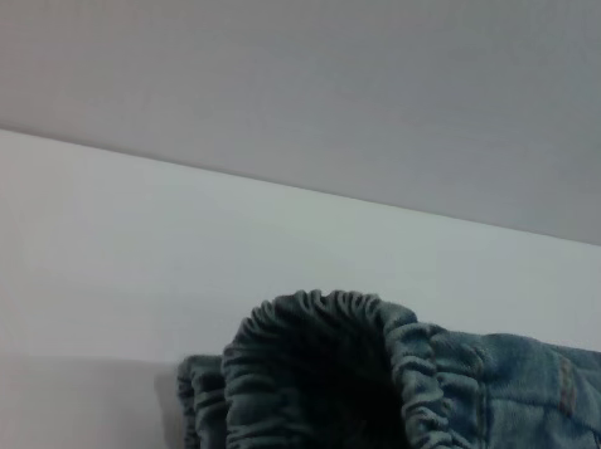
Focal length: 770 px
Estimate depth: the surface at x=315, y=150. (in centimetres) Leave out the unit.

36.4

Check the photo: how much farther is the surface at x=410, y=162 than the surface at x=97, y=301? (in centimetres) Leave out the unit.

11.4

Figure out the depth difference between the surface at x=285, y=137 and the closer surface at x=11, y=9
(in centimetres) Leave out the unit.

7.9

Give me the range from the camera to the surface at x=392, y=210. (in centimetres) Leave out the unit.

41.0

